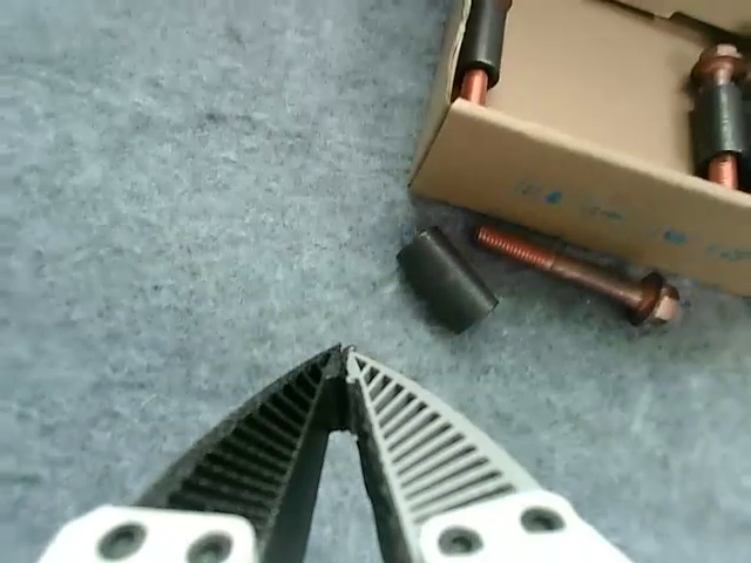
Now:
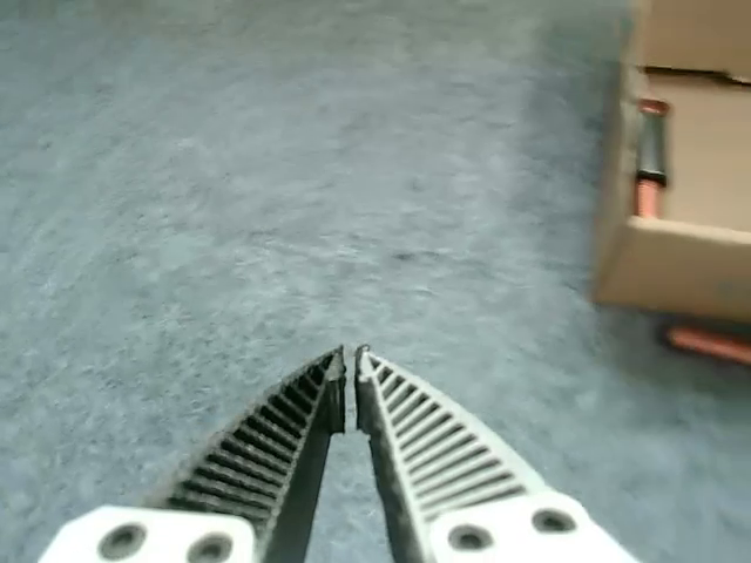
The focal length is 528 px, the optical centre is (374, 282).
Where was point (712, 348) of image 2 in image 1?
[509, 249]
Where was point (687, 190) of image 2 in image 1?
[514, 93]
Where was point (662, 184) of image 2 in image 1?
[492, 79]
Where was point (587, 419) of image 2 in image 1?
[386, 308]
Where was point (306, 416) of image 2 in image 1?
on the gripper
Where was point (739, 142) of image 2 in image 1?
[569, 53]
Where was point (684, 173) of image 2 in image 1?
[515, 75]
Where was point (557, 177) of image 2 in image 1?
[395, 57]
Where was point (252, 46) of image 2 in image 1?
out of view
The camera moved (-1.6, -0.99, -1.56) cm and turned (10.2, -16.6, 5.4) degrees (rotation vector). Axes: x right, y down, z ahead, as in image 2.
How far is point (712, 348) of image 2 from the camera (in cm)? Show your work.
Match in image 1: (509, 249)
Lens distortion: small
Corrected for the turn = (509, 249) rotated by (-10.2, 16.6, -5.4) degrees = (692, 323)
Disparity in y = 323 - 348 = -25 px
Pixels from centre = 323 - 282 = 41 px
Depth = (focal length × move down - pixels from centre × move ahead) / disparity = (528 × (-0.99) - 41 × (-1.56)) / (-25) = (-522.72 - (-63.96)) / (-25) = -458.76 / (-25) = 18.4 cm
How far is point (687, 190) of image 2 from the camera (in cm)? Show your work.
Match in image 1: (514, 93)
Lens distortion: small
Corrected for the turn = (514, 93) rotated by (-10.2, 16.6, -5.4) degrees = (668, 157)
Disparity in y = 157 - 190 = -33 px
Pixels from centre = 157 - 282 = -125 px
Depth = (focal length × move down - pixels from centre × move ahead) / disparity = (528 × (-0.99) - (-125) × (-1.56)) / (-33) = (-522.72 - 195) / (-33) = -717.72 / (-33) = 21.7 cm
